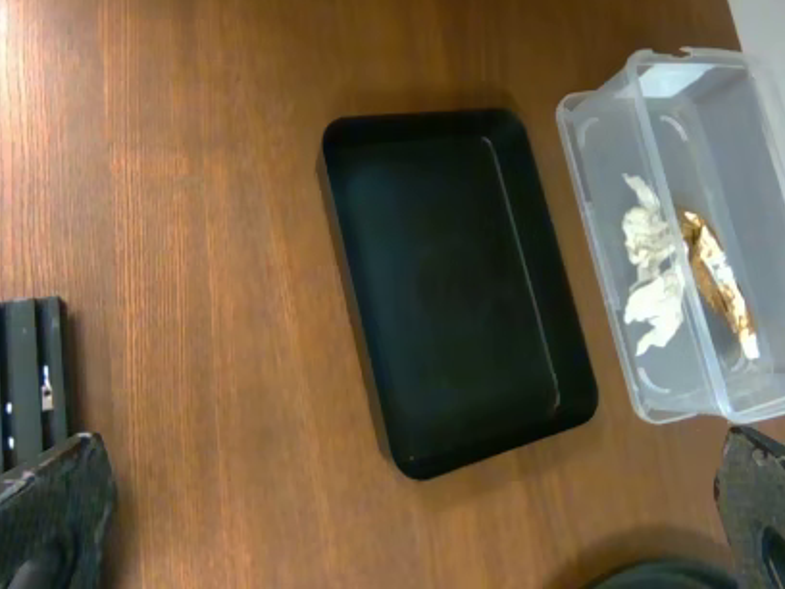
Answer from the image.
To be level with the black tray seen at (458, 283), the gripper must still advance 38.9 centimeters.
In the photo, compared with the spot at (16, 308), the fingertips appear lower.
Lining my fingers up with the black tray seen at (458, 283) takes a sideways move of 3.0 centimeters right.
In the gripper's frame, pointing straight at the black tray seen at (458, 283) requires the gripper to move down.
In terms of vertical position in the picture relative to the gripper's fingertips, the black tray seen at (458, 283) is further up.
